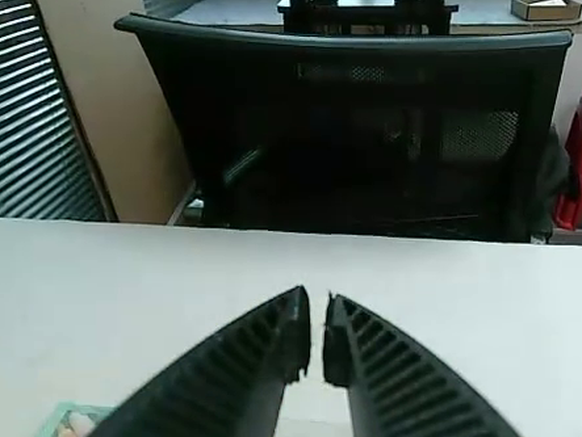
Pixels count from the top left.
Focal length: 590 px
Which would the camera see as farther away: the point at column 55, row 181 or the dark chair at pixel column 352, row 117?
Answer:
That's the point at column 55, row 181.
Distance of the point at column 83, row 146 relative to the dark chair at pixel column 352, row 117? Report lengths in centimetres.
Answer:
roughly 74.6 cm
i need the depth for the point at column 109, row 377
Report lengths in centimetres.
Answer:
It's about 44.5 cm away.
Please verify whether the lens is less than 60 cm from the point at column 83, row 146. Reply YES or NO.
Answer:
NO
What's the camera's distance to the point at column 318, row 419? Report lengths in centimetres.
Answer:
Close to 39.4 cm.
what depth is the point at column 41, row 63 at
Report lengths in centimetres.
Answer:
120.4 cm.
